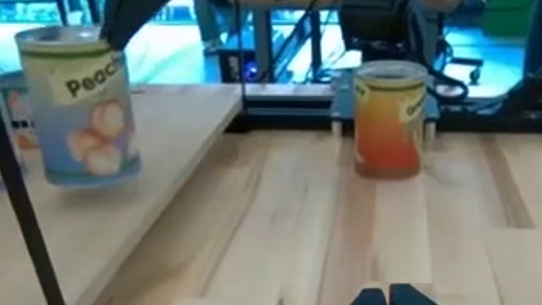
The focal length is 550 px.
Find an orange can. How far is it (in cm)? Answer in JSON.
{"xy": [389, 81], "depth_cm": 48.1}
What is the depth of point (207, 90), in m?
0.646
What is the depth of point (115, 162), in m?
0.404
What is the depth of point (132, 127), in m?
0.411
